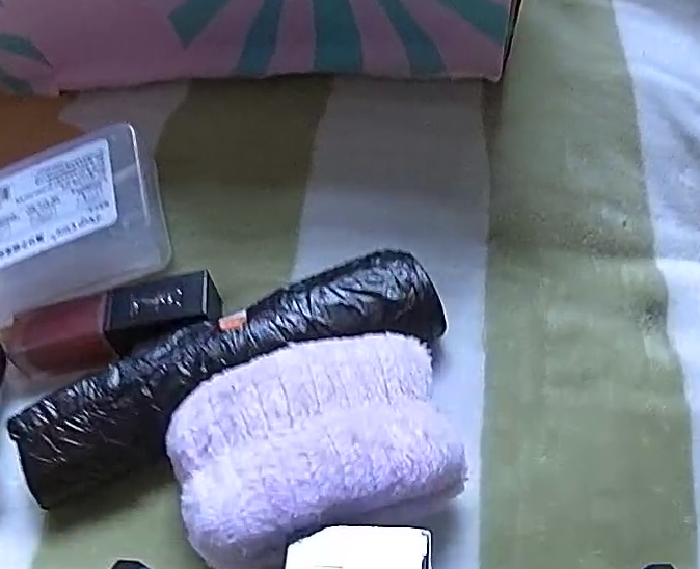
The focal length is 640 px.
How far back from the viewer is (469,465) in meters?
0.19

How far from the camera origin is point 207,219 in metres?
0.25

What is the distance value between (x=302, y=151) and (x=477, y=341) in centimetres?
11.1

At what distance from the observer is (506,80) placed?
0.28 meters

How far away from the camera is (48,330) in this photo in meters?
0.21

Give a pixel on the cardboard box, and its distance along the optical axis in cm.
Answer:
(265, 2), 25.1 cm

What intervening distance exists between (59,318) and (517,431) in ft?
0.55

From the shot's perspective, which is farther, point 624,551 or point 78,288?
point 78,288

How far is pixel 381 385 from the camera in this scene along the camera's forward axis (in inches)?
6.81

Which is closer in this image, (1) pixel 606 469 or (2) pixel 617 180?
(1) pixel 606 469

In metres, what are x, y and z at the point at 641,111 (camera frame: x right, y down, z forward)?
(0.132, -0.085, 0.268)

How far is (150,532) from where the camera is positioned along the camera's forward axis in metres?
0.18

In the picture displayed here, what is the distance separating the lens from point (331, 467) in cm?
15.5

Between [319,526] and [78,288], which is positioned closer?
[319,526]

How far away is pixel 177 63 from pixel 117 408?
17.6 centimetres

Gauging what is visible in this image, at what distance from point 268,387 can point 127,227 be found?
3.54 inches

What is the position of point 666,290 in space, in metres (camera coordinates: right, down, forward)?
(0.123, -0.001, 0.229)

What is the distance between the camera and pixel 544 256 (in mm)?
236
